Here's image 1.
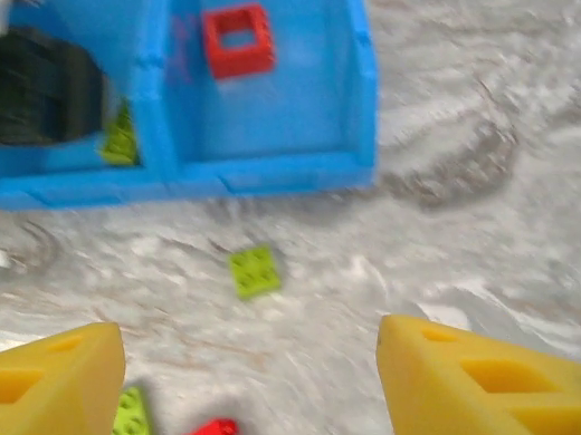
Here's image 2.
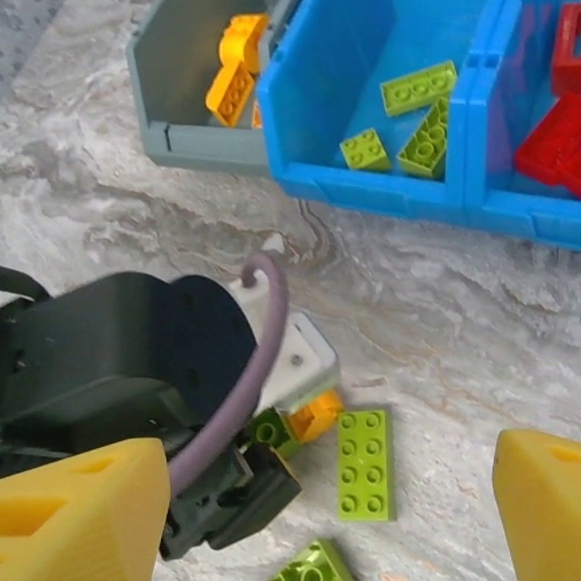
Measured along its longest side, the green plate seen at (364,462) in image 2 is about 6.4 centimeters.
